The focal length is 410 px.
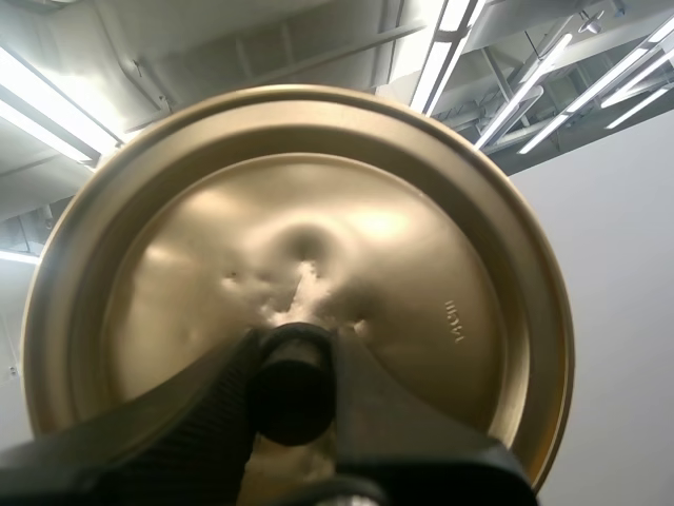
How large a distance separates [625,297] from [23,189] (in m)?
2.971

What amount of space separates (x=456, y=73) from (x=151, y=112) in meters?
3.276

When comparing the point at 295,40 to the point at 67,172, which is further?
the point at 67,172

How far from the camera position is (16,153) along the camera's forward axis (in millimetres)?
2064

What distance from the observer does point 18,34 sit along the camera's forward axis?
1.642 metres

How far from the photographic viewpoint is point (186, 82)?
2.051 m

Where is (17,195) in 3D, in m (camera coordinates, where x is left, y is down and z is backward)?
(1.983, -0.342, -2.456)

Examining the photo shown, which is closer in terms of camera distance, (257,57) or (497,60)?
(257,57)

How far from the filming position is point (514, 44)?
405.0 cm

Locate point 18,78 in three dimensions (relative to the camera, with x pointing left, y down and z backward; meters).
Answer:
(1.183, -0.629, -1.474)

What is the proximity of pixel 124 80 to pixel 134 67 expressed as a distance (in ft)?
0.314

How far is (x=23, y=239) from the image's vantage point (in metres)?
3.221

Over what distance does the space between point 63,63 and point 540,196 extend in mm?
2046

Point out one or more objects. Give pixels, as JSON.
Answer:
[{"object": "lid", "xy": [315, 215]}]

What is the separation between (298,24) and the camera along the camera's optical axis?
1896 mm

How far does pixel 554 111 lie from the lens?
484.6 centimetres

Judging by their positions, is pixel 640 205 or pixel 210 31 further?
pixel 210 31

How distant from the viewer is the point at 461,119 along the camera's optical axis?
4792 mm
